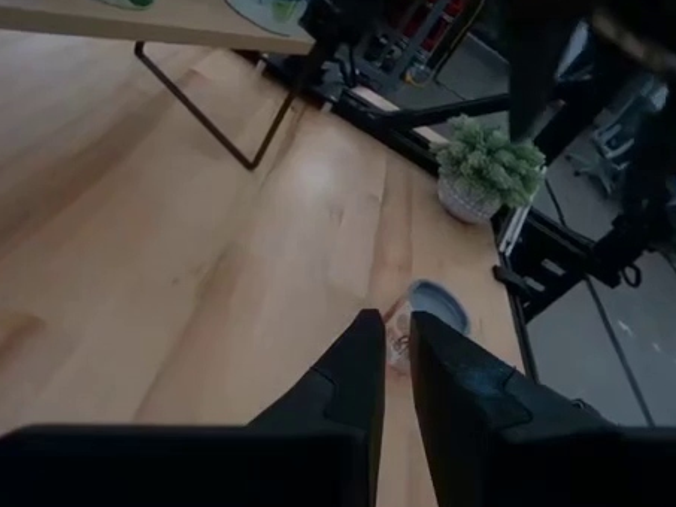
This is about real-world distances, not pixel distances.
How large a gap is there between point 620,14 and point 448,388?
252mm

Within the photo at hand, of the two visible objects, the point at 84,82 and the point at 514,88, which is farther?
the point at 84,82

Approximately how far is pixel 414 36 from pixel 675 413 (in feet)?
8.39

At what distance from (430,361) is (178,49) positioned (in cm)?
61.4

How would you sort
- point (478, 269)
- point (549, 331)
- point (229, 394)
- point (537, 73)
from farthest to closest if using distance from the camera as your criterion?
1. point (549, 331)
2. point (478, 269)
3. point (229, 394)
4. point (537, 73)

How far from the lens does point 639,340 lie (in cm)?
277.3

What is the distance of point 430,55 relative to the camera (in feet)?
10.84

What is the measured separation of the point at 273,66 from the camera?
0.68m

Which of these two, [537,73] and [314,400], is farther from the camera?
[537,73]

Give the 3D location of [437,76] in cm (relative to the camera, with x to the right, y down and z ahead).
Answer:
(76.0, -134.0, 361.7)

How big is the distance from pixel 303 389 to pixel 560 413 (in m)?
0.03

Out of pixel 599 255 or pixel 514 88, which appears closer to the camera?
pixel 514 88

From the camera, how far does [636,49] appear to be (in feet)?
0.81

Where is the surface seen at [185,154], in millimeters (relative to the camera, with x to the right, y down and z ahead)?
(-145, -95, 465)

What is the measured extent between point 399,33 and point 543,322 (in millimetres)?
1952

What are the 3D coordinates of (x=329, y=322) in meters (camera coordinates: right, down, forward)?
(-0.007, 0.059, 0.410)

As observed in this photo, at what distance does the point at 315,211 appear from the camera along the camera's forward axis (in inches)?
20.23

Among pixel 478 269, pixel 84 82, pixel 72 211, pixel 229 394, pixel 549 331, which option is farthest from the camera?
pixel 549 331

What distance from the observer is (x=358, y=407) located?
63 mm

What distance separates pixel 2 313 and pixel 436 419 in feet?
0.93

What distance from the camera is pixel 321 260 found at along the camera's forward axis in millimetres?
461

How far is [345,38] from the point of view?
2.081 feet

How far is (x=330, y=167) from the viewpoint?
23.36 inches
